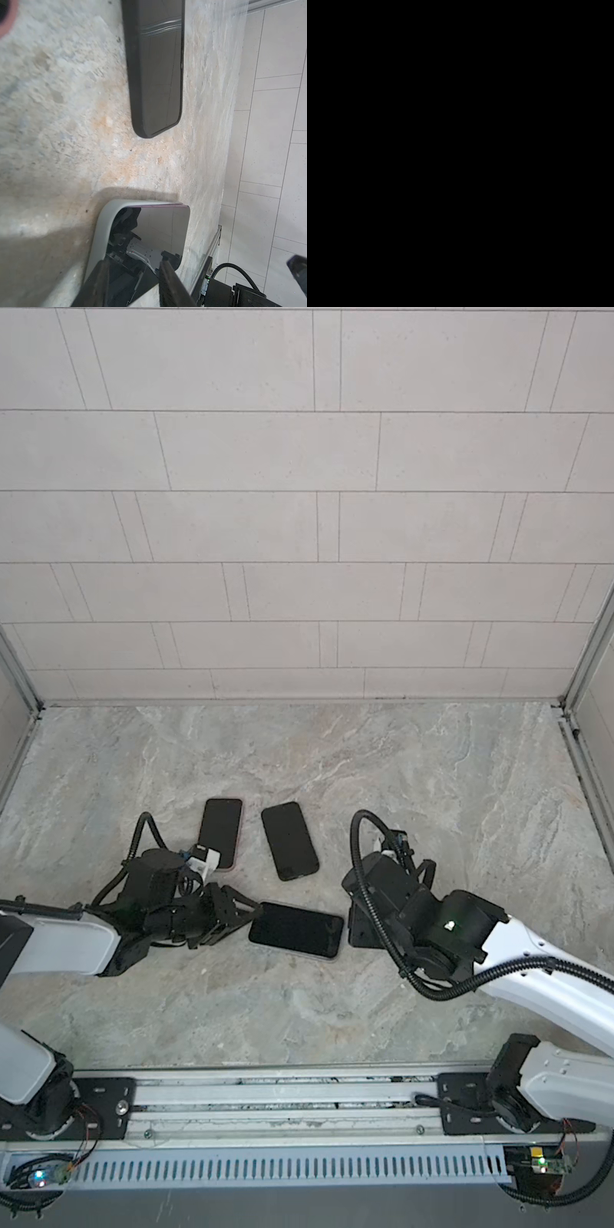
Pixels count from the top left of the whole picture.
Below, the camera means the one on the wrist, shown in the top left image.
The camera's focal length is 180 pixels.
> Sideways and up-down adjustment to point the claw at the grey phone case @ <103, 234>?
Left: 1.7cm; up: 1.1cm
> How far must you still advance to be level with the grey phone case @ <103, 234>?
1.3cm
